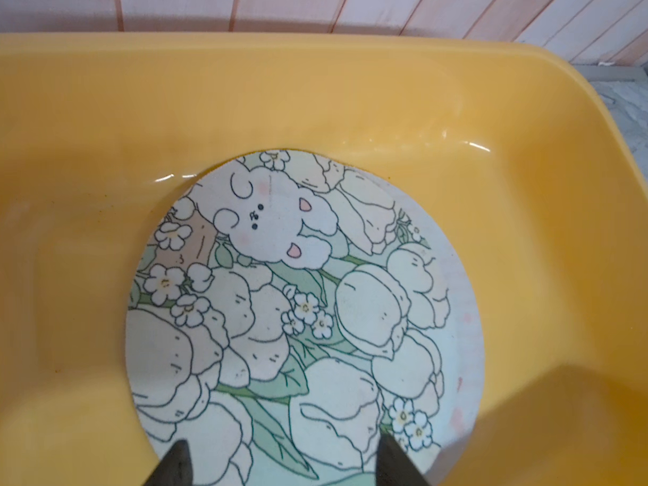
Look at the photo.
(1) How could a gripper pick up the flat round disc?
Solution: Slide a fingertip under its rim to lift one side, then pinch it gently by the edge.
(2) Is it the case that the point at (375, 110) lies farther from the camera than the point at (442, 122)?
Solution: nope
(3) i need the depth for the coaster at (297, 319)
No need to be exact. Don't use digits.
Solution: seven inches
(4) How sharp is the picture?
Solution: Slightly soft and grainy
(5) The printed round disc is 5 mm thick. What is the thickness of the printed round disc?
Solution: The printed round disc is 5 mm thick.
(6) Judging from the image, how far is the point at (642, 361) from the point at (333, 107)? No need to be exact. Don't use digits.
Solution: nine inches
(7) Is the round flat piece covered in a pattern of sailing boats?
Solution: No, it is printed with pale flowers, green leaves and a cute white animal.
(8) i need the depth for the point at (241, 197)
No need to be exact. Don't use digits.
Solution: seven inches
